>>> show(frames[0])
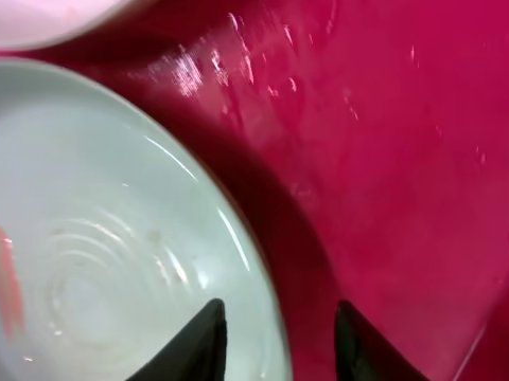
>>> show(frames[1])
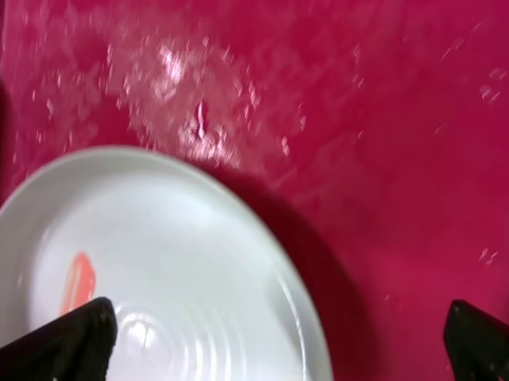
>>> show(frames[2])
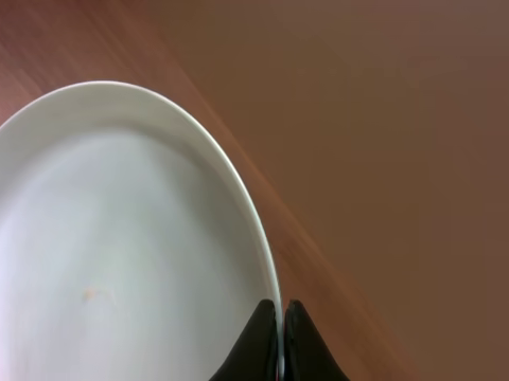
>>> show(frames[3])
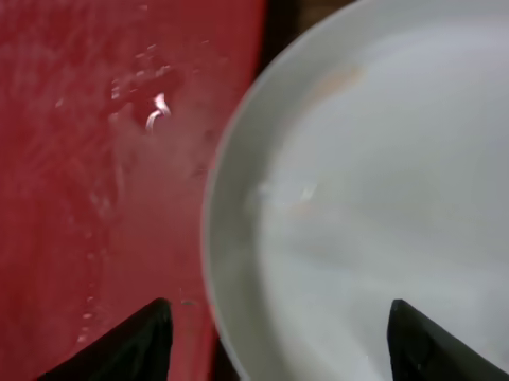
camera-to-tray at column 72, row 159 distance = 22.9cm.
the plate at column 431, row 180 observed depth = 13.8cm.
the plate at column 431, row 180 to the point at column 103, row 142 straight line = 18.7cm.
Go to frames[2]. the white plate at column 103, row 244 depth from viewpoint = 14.8cm.
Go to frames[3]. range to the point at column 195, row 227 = 18.5cm.
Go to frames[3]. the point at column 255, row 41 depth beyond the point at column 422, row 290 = 3.2cm.
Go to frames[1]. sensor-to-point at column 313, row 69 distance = 13.3cm.
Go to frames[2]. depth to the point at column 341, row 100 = 47.7cm.
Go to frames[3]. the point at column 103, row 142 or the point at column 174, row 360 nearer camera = The point at column 174, row 360.
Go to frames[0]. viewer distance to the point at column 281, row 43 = 9.9cm.
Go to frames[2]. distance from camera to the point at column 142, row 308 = 13.9cm.
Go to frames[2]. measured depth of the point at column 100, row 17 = 52.6cm.
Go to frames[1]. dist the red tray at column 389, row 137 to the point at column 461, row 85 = 3.0cm.
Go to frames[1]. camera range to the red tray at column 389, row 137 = 12.4cm.
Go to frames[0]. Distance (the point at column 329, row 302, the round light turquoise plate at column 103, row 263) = 9.2cm.
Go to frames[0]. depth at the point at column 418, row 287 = 10.1cm.
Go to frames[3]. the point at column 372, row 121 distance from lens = 14.5cm.
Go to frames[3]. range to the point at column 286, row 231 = 15.7cm.
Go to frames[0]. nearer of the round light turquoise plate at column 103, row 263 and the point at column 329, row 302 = The point at column 329, row 302.
